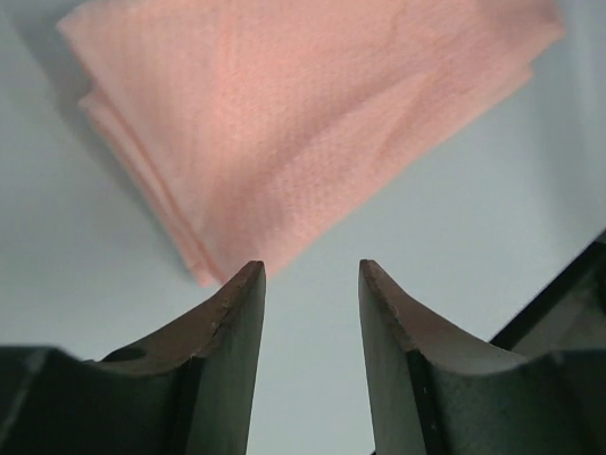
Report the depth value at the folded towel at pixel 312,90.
I'd estimate 21.6 centimeters.
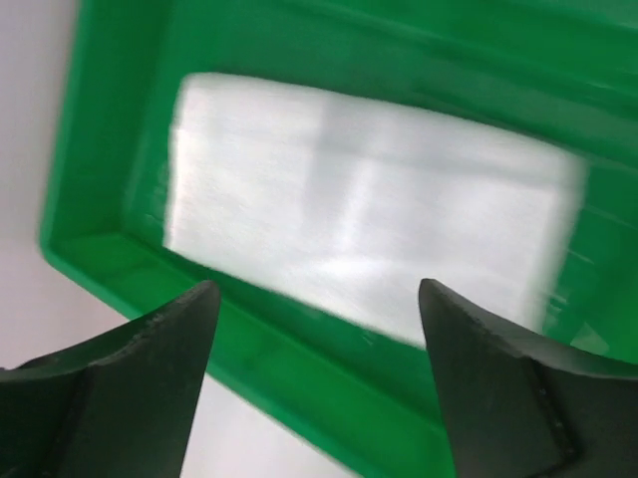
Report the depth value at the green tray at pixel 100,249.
I'd estimate 29.4 centimeters.
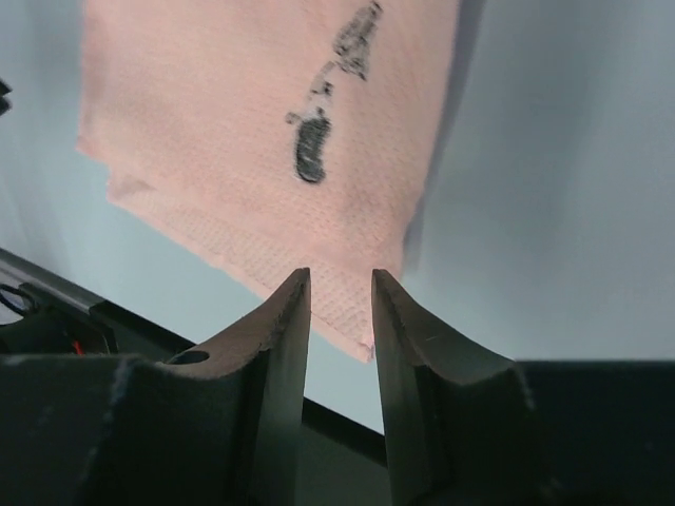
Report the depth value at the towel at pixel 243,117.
I'd estimate 23.8 centimeters.
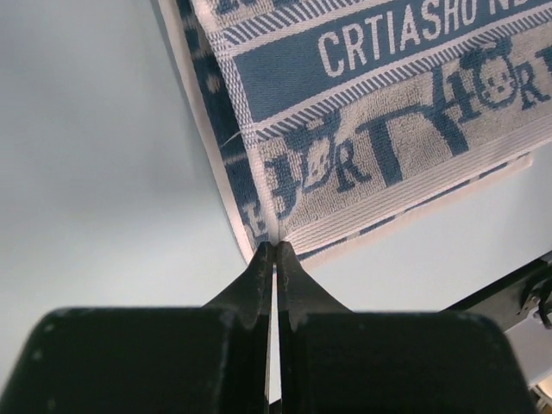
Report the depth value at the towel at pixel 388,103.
I'd estimate 17.2 centimeters.
